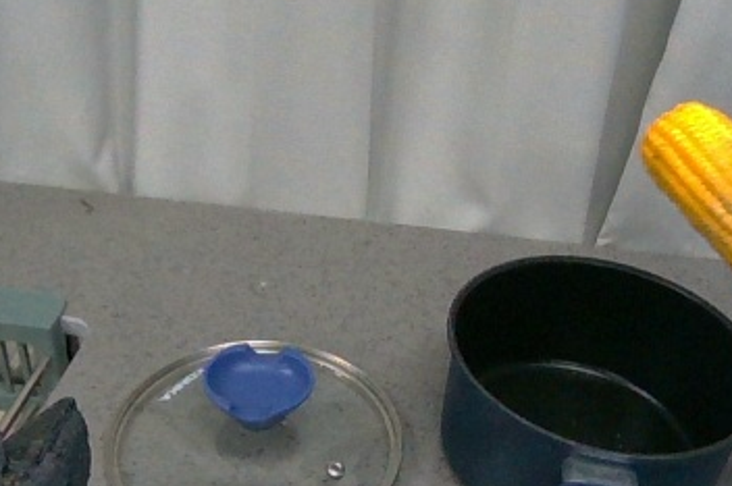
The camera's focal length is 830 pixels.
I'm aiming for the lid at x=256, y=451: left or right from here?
left
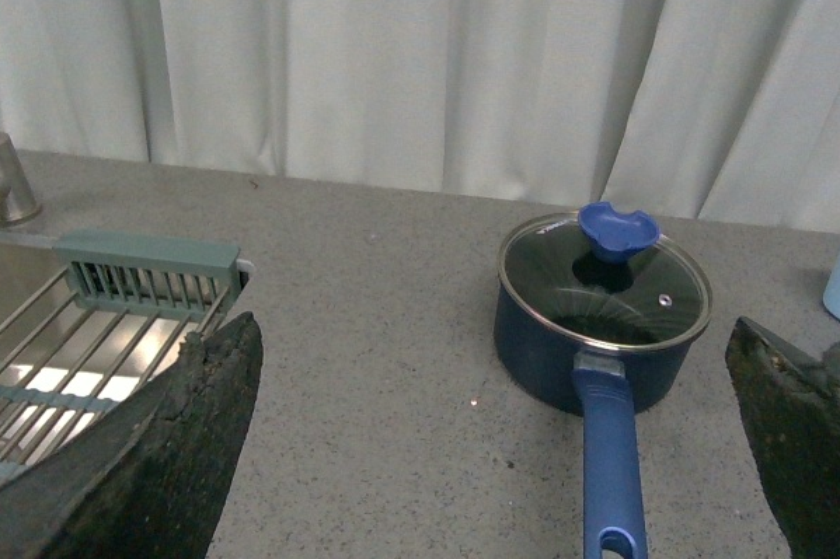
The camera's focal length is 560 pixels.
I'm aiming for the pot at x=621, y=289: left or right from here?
right
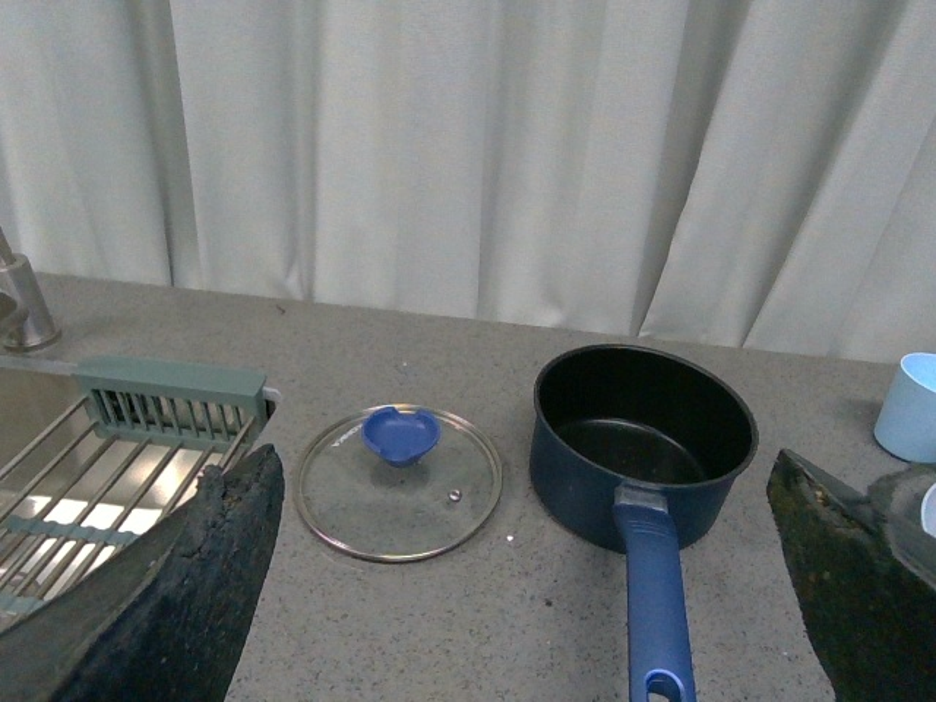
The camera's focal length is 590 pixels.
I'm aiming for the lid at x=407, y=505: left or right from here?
left
